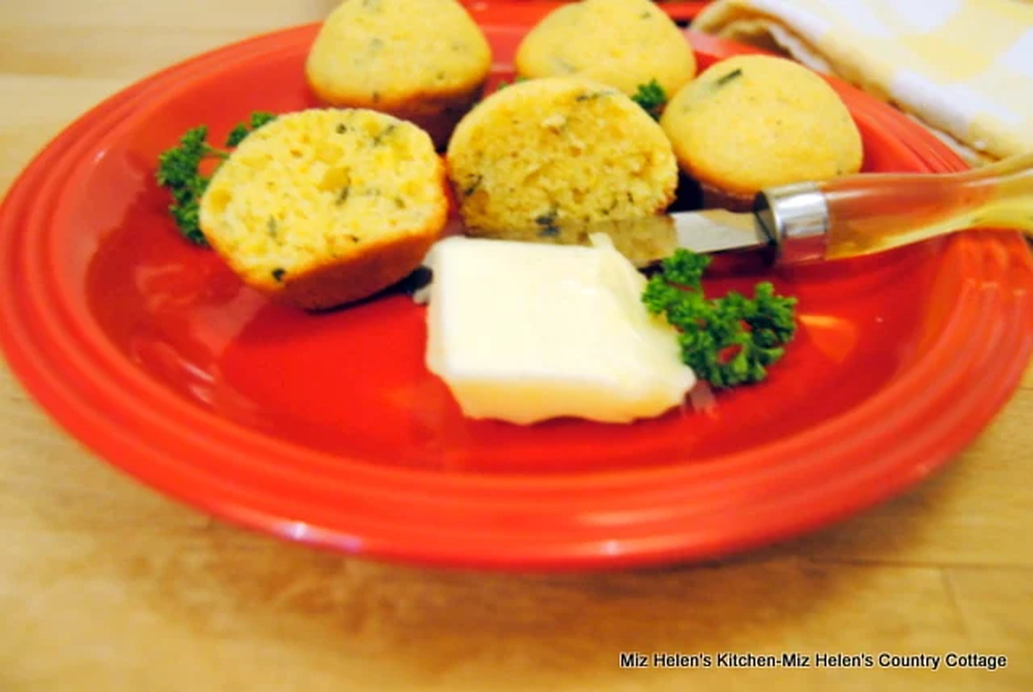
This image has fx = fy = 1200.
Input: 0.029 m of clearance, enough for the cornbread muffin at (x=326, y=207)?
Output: no
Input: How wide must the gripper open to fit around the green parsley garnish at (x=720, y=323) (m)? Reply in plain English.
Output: The green parsley garnish at (x=720, y=323) is roughly 0.028 m across.
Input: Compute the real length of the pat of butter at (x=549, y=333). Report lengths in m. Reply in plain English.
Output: The physical length of the pat of butter at (x=549, y=333) comes to roughly 0.049 m.
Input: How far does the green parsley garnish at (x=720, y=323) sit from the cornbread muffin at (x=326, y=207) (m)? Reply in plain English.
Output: The distance of the cornbread muffin at (x=326, y=207) from the green parsley garnish at (x=720, y=323) is about 0.081 m.
